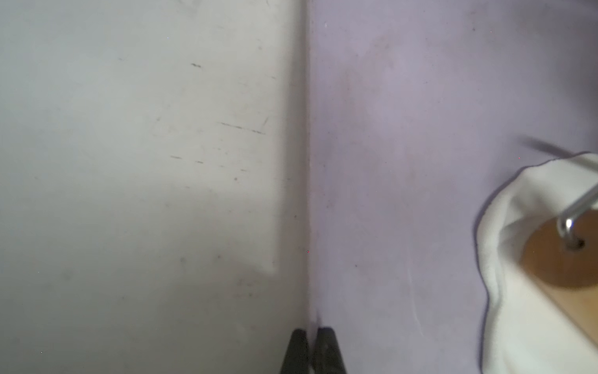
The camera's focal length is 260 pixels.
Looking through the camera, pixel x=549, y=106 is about 13.3 centimeters away.
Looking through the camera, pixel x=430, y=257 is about 11.0 centimeters away.
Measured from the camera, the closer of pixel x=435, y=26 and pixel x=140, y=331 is pixel x=140, y=331.
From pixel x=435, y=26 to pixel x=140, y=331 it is 16.6 centimeters.
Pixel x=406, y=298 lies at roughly 10.7 centimeters from the camera.
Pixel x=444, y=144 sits 11.6 centimeters from the camera.
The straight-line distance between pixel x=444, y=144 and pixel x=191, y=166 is 10.6 centimeters.
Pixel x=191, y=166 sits 9.6 centimeters from the camera.
